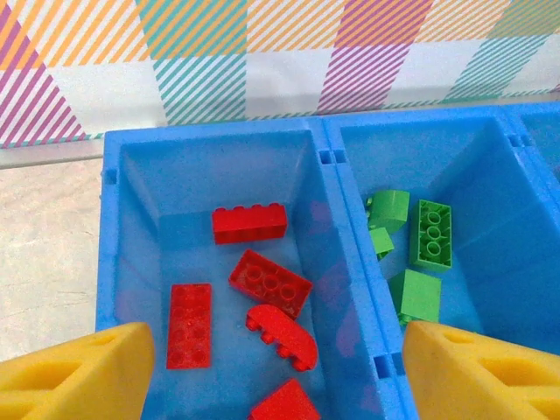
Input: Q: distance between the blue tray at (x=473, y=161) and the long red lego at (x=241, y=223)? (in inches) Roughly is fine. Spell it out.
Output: eight inches
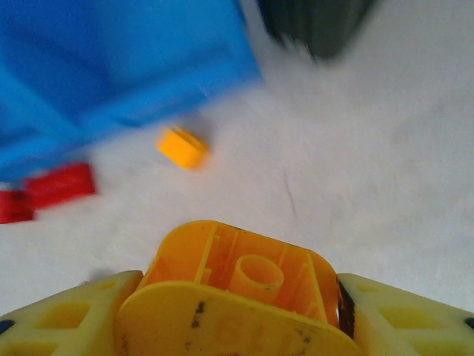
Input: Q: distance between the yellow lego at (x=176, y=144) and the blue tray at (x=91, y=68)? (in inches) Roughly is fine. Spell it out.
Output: five inches
